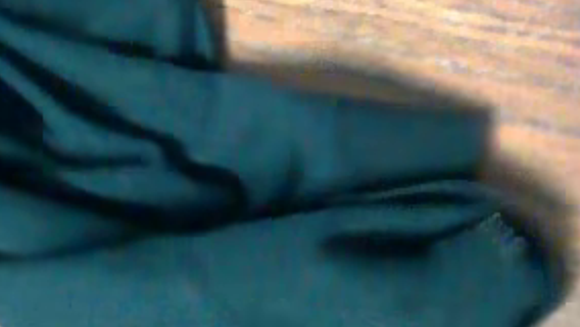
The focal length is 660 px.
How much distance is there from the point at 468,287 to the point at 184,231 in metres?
0.127

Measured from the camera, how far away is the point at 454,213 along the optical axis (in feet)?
0.898

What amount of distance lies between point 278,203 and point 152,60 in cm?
9.4

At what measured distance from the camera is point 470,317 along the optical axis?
266 millimetres

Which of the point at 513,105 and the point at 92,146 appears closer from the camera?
the point at 513,105

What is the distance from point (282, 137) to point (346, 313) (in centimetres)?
8.2

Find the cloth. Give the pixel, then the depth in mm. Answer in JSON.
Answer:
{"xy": [201, 213], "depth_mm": 305}

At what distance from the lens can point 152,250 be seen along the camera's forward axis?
299 mm

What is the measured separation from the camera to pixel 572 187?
0.273 metres

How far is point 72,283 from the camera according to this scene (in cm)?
30.4

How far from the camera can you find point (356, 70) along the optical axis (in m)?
0.303

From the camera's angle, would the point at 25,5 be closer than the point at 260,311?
No

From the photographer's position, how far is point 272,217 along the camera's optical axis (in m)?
0.297

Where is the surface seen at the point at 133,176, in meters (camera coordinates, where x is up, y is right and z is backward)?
(-0.006, -0.075, -0.312)

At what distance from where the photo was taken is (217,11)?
326 millimetres

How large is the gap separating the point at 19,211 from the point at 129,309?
7.4 cm

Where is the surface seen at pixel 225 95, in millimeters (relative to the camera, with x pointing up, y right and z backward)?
(31, -30, -308)

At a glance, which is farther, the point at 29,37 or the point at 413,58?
the point at 29,37
